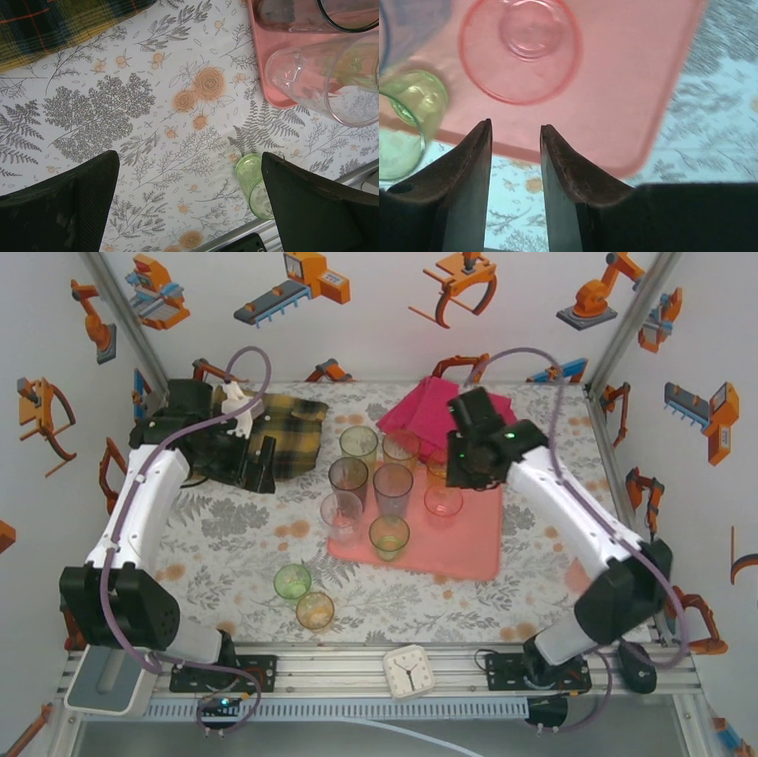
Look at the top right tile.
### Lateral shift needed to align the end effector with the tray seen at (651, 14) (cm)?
11.8 cm to the right, roughly.

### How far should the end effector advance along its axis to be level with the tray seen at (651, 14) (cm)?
15.6 cm in the pointing direction.

